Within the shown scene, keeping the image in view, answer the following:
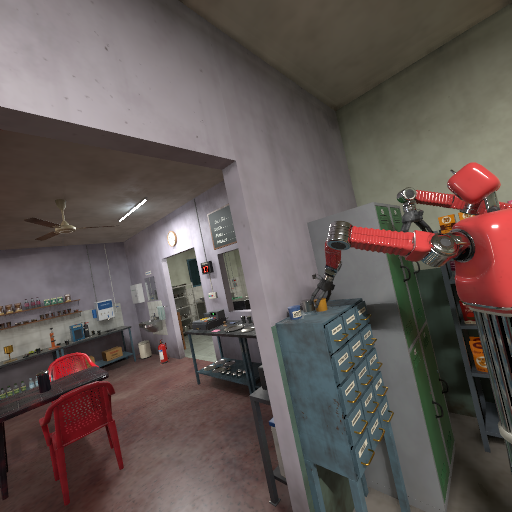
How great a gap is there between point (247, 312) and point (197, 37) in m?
3.148

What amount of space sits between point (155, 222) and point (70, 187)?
7.817 ft

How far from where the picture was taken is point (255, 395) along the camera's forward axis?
67.22 inches

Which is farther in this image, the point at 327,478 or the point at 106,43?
the point at 327,478

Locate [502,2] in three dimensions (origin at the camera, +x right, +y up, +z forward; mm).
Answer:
(1633, 1680, 1667)

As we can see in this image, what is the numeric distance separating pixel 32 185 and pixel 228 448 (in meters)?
3.387

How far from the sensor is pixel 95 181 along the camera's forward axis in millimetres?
2973

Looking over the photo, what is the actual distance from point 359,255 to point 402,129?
1419mm

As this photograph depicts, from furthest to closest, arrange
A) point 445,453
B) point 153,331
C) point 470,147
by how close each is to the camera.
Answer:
point 153,331
point 470,147
point 445,453

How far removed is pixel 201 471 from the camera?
82.49 inches

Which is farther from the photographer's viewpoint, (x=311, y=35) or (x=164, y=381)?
(x=164, y=381)

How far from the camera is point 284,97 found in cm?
184.8

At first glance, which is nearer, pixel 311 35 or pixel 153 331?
pixel 311 35

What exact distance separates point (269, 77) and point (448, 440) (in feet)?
8.973

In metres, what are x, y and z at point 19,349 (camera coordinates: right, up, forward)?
(-4.643, -1.835, 4.938)

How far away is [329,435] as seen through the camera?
3.876ft

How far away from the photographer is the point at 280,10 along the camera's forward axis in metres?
1.410

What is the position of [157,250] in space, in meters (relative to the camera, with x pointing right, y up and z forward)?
(-2.134, 0.119, 5.449)

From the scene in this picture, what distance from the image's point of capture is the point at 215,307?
426.9 cm

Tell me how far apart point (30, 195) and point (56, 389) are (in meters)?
2.237

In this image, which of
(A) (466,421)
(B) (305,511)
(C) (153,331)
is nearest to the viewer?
(B) (305,511)

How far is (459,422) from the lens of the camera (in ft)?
6.689

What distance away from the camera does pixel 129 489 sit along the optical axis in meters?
2.065
